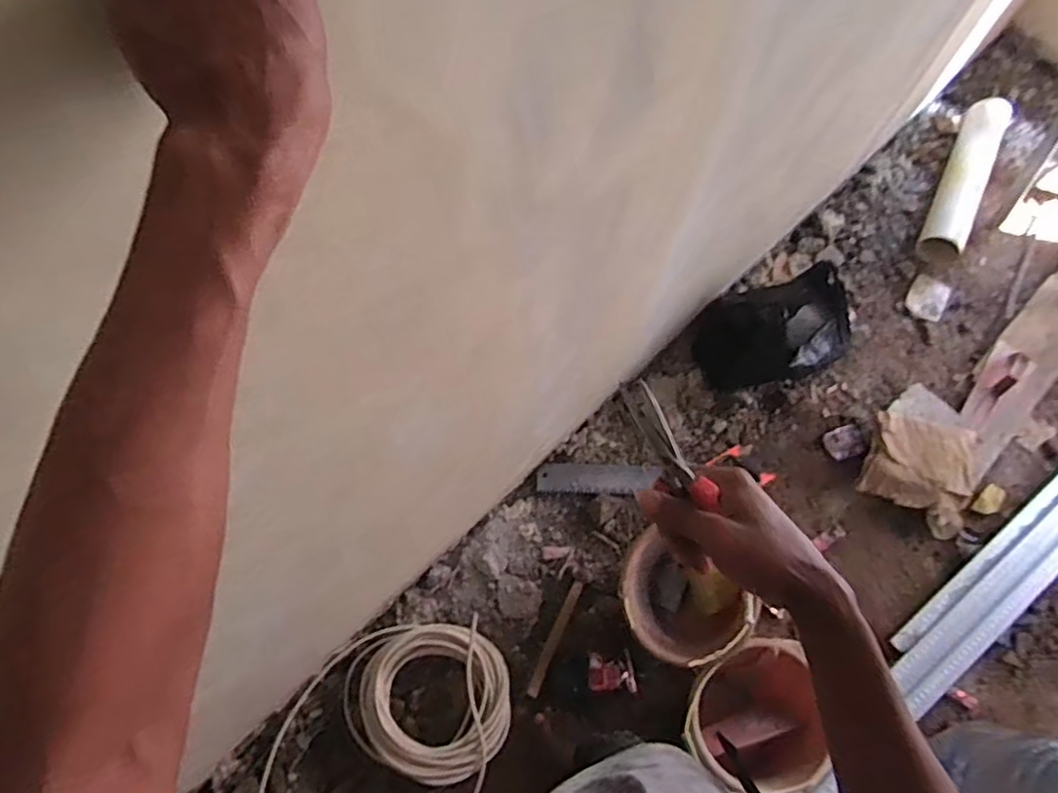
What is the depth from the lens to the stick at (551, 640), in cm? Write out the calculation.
Edges: (578, 580), (529, 697)
Real size across the line of sight ≈ 27.8 cm
Size in pixels = √((578 − 529)² + (697 − 580)²) = 127 px
Focal length ≈ 650 px
Depth = focal length × real size / size in pixels = 650 × 27.8 / 127 = 142.3 cm
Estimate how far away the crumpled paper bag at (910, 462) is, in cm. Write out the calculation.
Edges: (876, 419), (977, 482)
Real size across the line of sight ≈ 29.1 cm
Size in pixels = √((977 − 876)² + (482 − 419)²) = 119 px
Depth = focal length × real size / size in pixels = 650 × 29.1 / 119 = 158.9 cm
